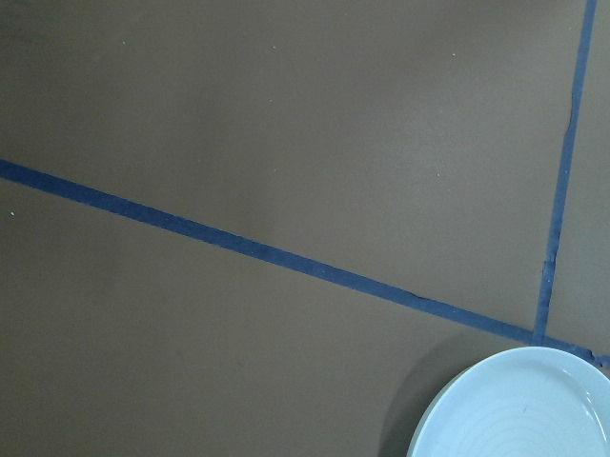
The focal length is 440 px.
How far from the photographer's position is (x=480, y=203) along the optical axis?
12.44 inches

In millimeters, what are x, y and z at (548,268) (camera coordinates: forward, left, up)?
(323, -177, -27)

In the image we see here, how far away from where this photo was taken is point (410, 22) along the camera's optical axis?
1.054 feet

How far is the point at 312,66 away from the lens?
298 millimetres

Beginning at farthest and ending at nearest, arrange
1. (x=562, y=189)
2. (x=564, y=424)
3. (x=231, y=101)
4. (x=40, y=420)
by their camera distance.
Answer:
(x=562, y=189) > (x=564, y=424) > (x=231, y=101) > (x=40, y=420)

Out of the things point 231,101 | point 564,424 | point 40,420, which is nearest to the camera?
point 40,420

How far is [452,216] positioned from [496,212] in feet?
0.118

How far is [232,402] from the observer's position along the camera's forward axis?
0.257m

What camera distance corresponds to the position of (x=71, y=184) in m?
0.250

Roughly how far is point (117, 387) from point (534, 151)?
0.324 meters

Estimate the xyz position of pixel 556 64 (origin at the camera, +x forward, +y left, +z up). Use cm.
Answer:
(35.0, -19.8, 13.2)

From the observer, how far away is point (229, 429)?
0.835 ft

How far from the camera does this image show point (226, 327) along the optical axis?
0.262 meters

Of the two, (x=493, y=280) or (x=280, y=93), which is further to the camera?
(x=493, y=280)

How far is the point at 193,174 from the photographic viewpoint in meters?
0.269

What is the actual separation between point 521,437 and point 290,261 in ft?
0.645

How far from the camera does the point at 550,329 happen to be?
316 mm

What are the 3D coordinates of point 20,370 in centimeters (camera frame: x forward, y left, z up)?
(23.4, 15.1, -7.4)

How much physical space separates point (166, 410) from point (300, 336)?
0.283 ft

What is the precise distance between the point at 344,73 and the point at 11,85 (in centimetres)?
20.3

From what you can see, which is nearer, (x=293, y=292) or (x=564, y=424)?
(x=293, y=292)

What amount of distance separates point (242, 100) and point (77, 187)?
0.365 ft

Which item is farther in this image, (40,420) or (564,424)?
(564,424)
